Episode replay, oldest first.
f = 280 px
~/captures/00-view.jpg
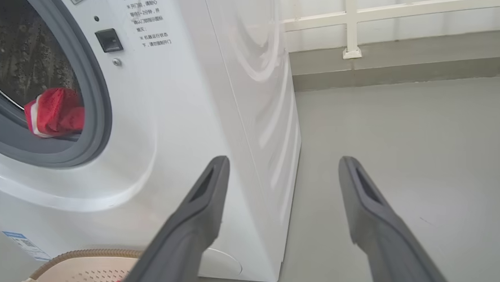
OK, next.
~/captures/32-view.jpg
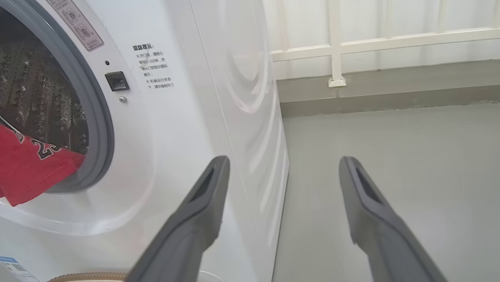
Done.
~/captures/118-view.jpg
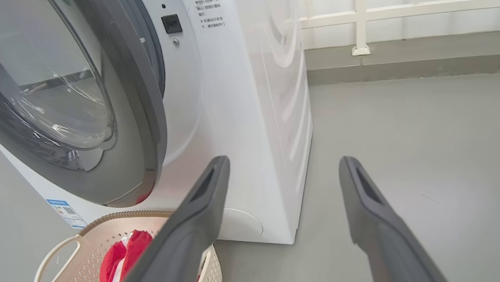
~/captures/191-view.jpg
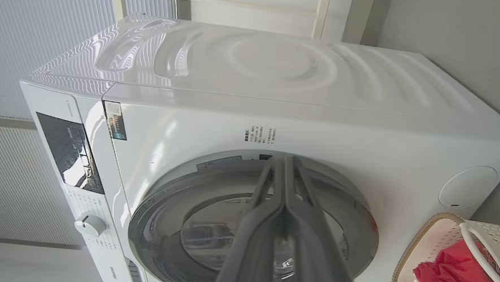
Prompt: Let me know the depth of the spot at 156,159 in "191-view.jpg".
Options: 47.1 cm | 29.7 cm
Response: 47.1 cm

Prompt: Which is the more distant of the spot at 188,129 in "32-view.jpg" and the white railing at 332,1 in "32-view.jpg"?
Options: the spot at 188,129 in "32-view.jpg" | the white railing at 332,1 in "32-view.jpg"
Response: the white railing at 332,1 in "32-view.jpg"

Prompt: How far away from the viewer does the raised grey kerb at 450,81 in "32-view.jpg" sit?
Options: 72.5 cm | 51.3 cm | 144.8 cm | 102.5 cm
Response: 102.5 cm

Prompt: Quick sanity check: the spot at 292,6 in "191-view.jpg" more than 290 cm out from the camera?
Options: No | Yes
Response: No

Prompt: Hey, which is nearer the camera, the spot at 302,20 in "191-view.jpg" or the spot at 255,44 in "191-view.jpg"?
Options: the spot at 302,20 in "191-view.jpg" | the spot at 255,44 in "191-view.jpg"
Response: the spot at 255,44 in "191-view.jpg"

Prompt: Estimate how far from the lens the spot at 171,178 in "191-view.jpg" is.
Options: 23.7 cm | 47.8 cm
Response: 47.8 cm

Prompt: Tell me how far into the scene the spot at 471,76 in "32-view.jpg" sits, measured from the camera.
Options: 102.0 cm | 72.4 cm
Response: 102.0 cm

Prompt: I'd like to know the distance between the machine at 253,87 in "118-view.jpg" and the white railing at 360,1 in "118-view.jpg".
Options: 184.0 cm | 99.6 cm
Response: 99.6 cm

